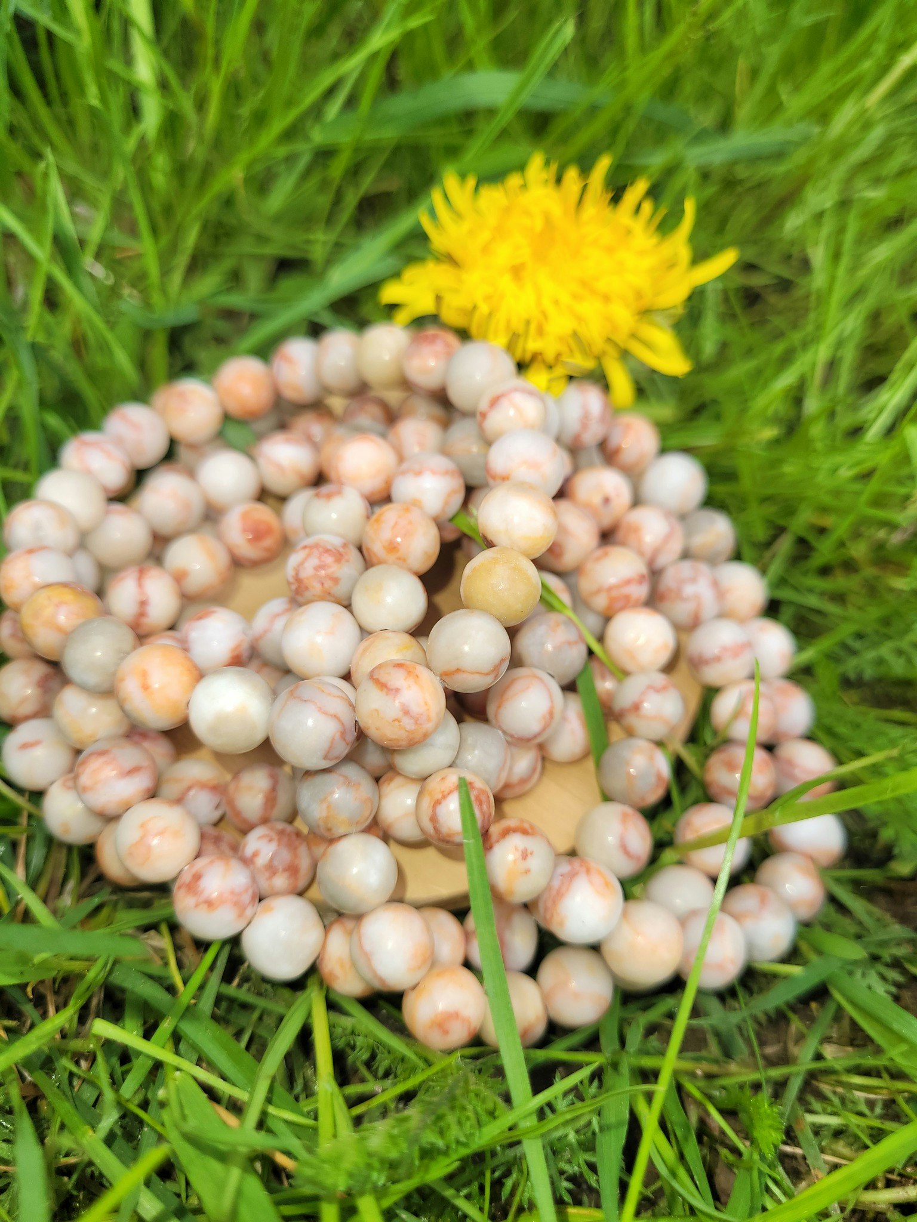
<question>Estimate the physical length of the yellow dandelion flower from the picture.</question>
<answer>Approx. 1.3 inches.</answer>
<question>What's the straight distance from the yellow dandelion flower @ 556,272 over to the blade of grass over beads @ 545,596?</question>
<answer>Approx. 1.4 inches.</answer>
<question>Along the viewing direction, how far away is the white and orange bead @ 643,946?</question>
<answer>Approx. 4.3 inches.</answer>
